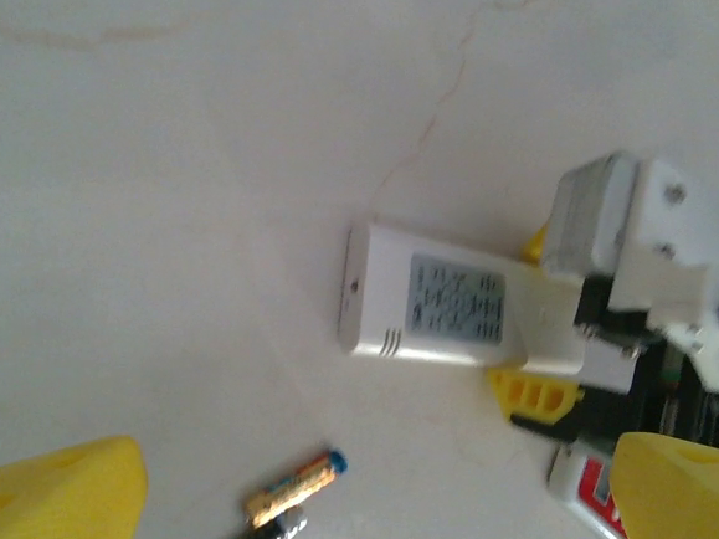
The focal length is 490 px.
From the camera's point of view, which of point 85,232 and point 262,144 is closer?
point 85,232

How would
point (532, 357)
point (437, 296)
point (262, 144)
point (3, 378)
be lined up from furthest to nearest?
point (532, 357), point (437, 296), point (262, 144), point (3, 378)

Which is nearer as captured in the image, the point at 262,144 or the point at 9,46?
the point at 9,46

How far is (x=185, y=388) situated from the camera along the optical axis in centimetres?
17.2

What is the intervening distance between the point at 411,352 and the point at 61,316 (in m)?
0.129

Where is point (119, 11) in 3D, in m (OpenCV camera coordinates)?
(-0.082, -0.089, 0.169)

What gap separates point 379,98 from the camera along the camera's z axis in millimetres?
228

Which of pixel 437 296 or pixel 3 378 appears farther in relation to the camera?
pixel 437 296

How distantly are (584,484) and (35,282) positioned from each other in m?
0.278

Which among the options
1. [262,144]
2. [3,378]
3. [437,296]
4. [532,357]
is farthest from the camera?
[532,357]

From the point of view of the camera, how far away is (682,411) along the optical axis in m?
0.171

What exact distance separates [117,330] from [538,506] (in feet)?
0.780

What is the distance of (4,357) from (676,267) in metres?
0.199

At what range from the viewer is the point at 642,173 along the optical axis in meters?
0.146

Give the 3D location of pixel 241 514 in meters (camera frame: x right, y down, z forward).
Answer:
(-0.044, 0.091, 0.179)

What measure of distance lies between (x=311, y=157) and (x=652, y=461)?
165 millimetres

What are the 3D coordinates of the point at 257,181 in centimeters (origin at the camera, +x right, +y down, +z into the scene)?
(-4.0, -3.4, 19.3)

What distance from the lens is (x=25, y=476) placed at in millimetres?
74

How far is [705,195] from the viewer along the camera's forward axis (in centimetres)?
15.4

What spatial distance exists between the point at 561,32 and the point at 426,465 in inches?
10.90

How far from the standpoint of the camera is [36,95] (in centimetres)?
15.5

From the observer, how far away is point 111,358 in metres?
0.160

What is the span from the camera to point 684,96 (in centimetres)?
40.3
